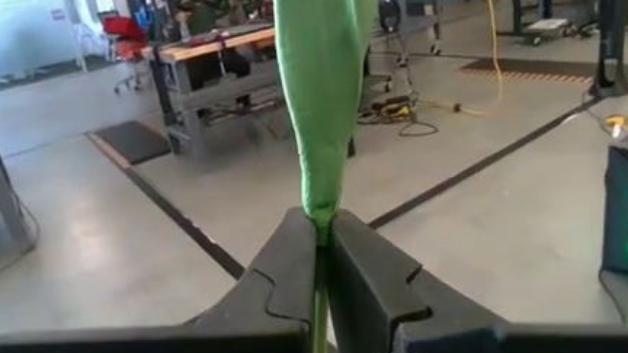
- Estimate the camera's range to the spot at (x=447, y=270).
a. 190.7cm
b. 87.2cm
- a
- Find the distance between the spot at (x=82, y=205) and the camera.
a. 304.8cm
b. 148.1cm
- a
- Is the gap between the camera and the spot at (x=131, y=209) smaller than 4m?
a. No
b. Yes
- b
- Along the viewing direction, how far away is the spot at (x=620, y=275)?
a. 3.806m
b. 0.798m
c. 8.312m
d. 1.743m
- d
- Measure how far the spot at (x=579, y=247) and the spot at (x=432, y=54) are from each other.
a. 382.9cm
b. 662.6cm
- a
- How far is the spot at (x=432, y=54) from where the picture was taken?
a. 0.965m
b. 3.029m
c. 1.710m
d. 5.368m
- d
